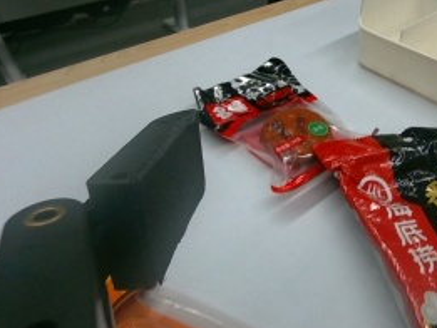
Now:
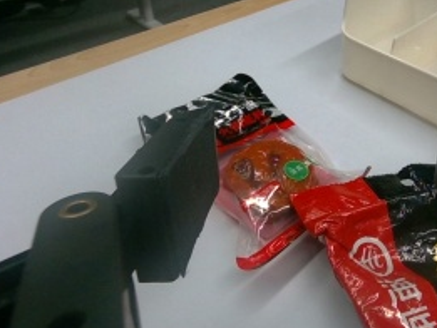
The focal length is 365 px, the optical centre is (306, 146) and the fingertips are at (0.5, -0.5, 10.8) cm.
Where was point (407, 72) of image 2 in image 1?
[414, 58]
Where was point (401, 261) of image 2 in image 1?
[399, 194]
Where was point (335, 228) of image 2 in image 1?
[347, 168]
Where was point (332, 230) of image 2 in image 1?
[345, 169]
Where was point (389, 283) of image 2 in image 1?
[388, 205]
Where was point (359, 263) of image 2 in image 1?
[365, 193]
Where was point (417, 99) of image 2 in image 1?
[423, 81]
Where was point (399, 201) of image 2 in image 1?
[399, 152]
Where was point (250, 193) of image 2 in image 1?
[281, 142]
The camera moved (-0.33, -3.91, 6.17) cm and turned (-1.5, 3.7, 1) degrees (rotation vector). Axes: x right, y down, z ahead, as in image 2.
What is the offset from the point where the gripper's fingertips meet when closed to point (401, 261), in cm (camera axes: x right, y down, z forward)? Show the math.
In image 1: (399, 194)
Lens distortion: small
Corrected for the turn = (399, 194) rotated by (1.5, -3.7, -1) degrees = (375, 182)
Parallax in y = 182 - 261 = -79 px
Pixels from centre = 182 - 146 = 36 px
Depth = (focal length * move down - pixels from centre * move ahead) / parallax = (365 * (-3.91) - 36 * 6.17) / (-79) = (-1427.15 - 222.12) / (-79) = -1649.27 / (-79) = 20.9 cm
Right of the camera = (x - centre x) * depth / focal length = (401 - 306) * 20.9 / 365 = 5.4 cm
Down from the camera = (y - centre y) * depth / focal length = (261 - 146) * 20.9 / 365 = 6.6 cm
From the fingertips = (right, down, depth) - fingertips = (5.4, 6.6, 20.9) - (0.5, -0.5, 10.8) = (4.9, 7.1, 10.1) cm
Between the fingers? no
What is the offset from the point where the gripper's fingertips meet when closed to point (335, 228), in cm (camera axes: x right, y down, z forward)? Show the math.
In image 1: (347, 168)
Lens distortion: small
Corrected for the turn = (347, 168) rotated by (1.5, -3.7, -1) degrees = (324, 158)
Parallax in y = 158 - 228 = -70 px
Pixels from centre = 158 - 146 = 12 px
Depth = (focal length * move down - pixels from centre * move ahead) / parallax = (365 * (-3.91) - 12 * 6.17) / (-70) = (-1427.15 - 74.04) / (-70) = -1501.19 / (-70) = 21.4 cm
Right of the camera = (x - centre x) * depth / focal length = (335 - 306) * 21.4 / 365 = 1.7 cm
Down from the camera = (y - centre y) * depth / focal length = (228 - 146) * 21.4 / 365 = 4.8 cm
From the fingertips = (right, down, depth) - fingertips = (1.7, 4.8, 21.4) - (0.5, -0.5, 10.8) = (1.2, 5.3, 10.6) cm
Between the fingers? no
